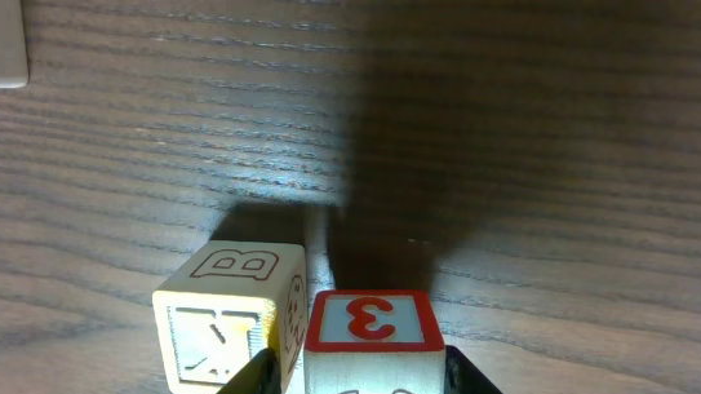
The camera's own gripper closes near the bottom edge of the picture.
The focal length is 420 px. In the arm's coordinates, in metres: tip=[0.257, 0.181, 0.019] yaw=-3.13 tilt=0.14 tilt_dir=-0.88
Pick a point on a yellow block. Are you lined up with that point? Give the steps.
Yellow block: at (227, 323)
Going straight down, the gripper lands at: (351, 384)
Offset right in the picture ≈ -0.029 m
Offset up in the picture ≈ 0.012 m
Picture right, in the arm's axes = (cos(yaw), sin(yaw)) = (cos(-3.13), sin(-3.13)) = (-1.000, -0.012)
Picture up, in the arm's axes = (-sin(yaw), cos(yaw)) = (0.012, -1.000)
Move = offset right * picture right + offset up * picture up = -0.029 * (-1.000, -0.012) + 0.012 * (0.012, -1.000) = (0.029, -0.012) m
Goal = tip + move = (0.257, 0.181) + (0.029, -0.012) = (0.286, 0.169) m
Length of the move = sqrt(0.029^2 + (-0.012)^2) = 0.031 m
Lined up (within 0.02 m)? 0.031 >= 0.02, so no
